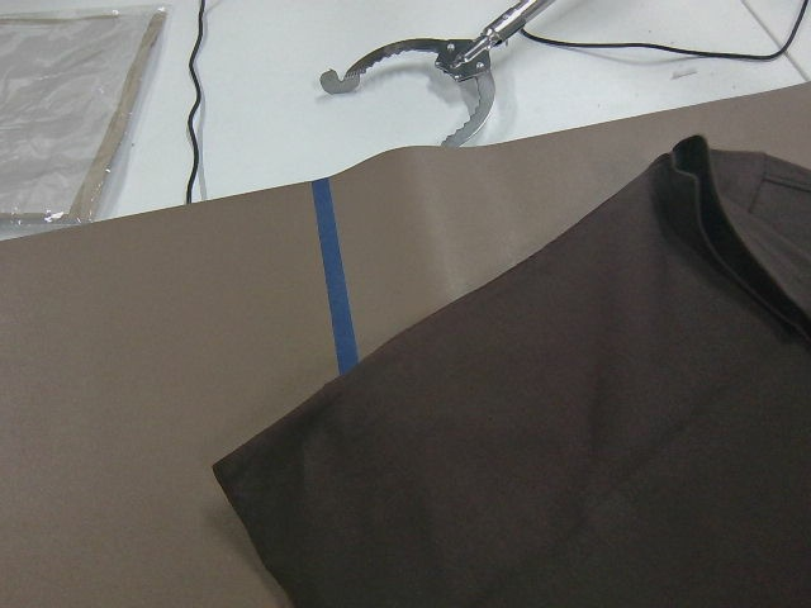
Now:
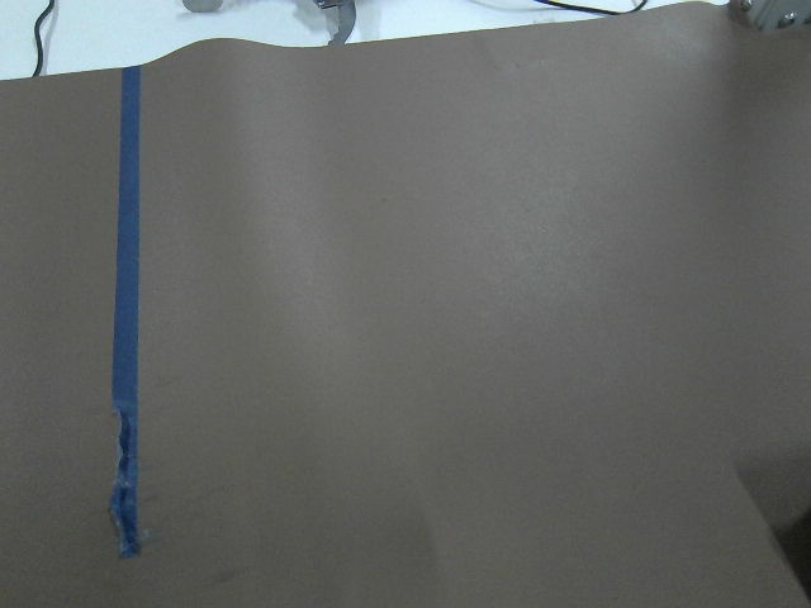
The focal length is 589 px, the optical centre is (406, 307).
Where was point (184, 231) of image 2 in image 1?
[399, 351]
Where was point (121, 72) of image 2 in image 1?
[310, 184]
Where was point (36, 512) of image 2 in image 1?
out of view
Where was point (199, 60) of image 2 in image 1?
[384, 168]
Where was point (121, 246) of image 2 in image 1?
[341, 370]
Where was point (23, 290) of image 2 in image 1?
[257, 420]
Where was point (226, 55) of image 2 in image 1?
[409, 162]
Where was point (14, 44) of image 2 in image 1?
[170, 139]
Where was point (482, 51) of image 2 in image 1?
[663, 137]
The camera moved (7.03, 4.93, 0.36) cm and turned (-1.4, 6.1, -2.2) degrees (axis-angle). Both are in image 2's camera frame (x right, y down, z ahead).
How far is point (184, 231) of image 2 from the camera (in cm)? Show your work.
Same point in image 1: (399, 351)
Lens distortion: small
Corrected for the turn = (399, 351) rotated by (1.4, -6.1, 2.2) degrees = (335, 335)
Parallax in x = 335 - 184 = 151 px
Pixels from centre = 335 - 406 = -71 px
Depth = (focal length * move right - pixels from centre * move ahead) / parallax = (589 * 7.03 - (-71) * 0.36) / 151 = (4140.67 - (-25.56)) / 151 = 4166.23 / 151 = 27.6 cm
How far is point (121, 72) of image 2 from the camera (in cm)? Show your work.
Same point in image 1: (310, 184)
Lens distortion: small
Corrected for the turn = (310, 184) rotated by (1.4, -6.1, 2.2) degrees = (249, 161)
Parallax in x = 249 - 121 = 128 px
Pixels from centre = 249 - 406 = -157 px
Depth = (focal length * move right - pixels from centre * move ahead) / parallax = (589 * 7.03 - (-157) * 0.36) / 128 = (4140.67 - (-56.52)) / 128 = 4197.19 / 128 = 32.8 cm
